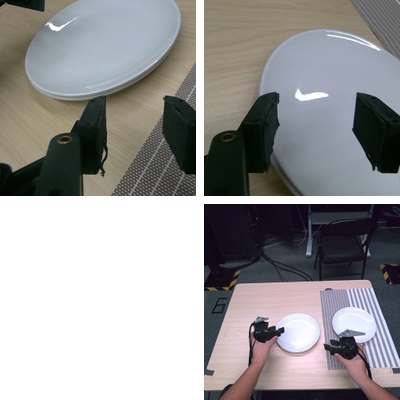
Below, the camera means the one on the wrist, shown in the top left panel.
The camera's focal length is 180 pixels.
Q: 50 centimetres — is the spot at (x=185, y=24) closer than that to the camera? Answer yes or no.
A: yes
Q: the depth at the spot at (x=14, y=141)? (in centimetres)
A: Somewhere near 20.4 centimetres.
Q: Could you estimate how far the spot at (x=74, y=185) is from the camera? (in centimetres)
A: 4.9 centimetres.
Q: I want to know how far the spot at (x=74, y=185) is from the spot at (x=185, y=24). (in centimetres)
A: The distance is about 23.1 centimetres.
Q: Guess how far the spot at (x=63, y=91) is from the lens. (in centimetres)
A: About 18.6 centimetres.
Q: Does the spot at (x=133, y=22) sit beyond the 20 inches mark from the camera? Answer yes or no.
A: no
